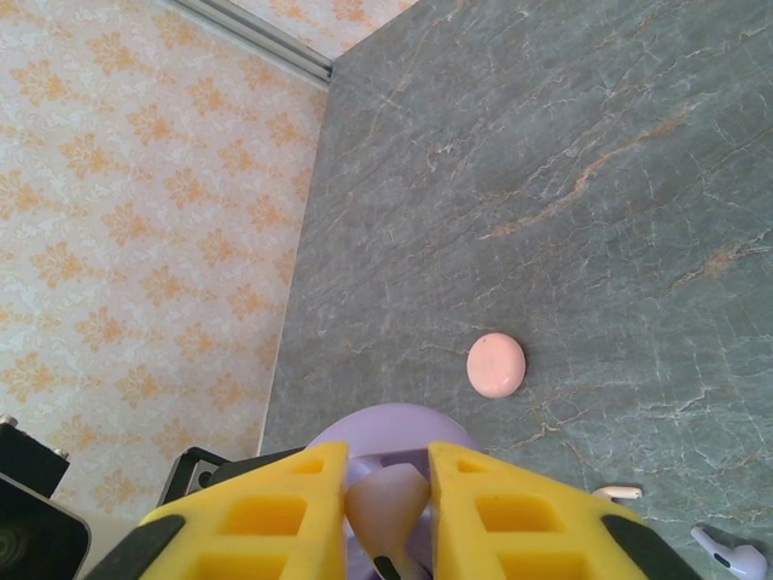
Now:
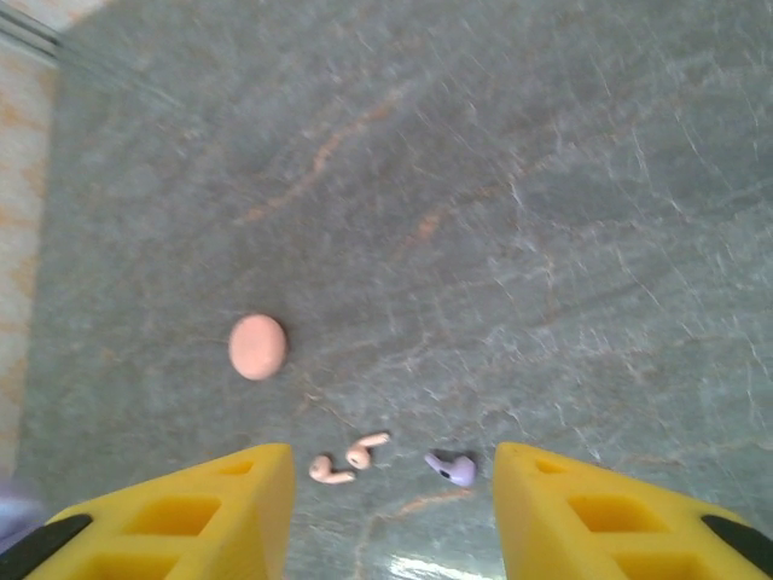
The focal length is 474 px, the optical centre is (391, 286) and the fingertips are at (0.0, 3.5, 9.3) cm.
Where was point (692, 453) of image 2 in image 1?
out of view
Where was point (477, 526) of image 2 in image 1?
out of view
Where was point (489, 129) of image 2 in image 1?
out of view
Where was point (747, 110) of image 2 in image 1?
out of view
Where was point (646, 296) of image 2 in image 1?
out of view
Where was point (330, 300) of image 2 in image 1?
[581, 329]
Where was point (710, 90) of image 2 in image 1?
out of view
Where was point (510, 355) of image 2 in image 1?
out of view
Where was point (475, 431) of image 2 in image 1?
[768, 519]
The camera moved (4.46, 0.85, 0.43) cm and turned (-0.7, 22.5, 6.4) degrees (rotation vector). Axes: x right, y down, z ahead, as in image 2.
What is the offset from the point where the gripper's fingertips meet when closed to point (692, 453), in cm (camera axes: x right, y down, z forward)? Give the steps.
Match in image 1: out of view, so can't triangulate
Depth by eye ≈ 22.8 cm
Right of the camera ≈ 14.7 cm
Down from the camera ≈ 8.2 cm
From the fingertips = (right, down, depth) - fingertips = (14.7, 8.2, 22.8) - (0.0, 3.5, 9.3) = (14.7, 4.7, 13.5) cm
Between the fingers? no
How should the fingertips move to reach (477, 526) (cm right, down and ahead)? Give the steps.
Match in image 1: out of view, so can't triangulate
Depth by eye ≈ 27.6 cm
Right of the camera ≈ 5.1 cm
Down from the camera ≈ 14.1 cm
From the fingertips = (right, down, depth) - fingertips = (5.1, 14.1, 27.6) - (0.0, 3.5, 9.3) = (5.1, 10.6, 18.3) cm
Between the fingers? no
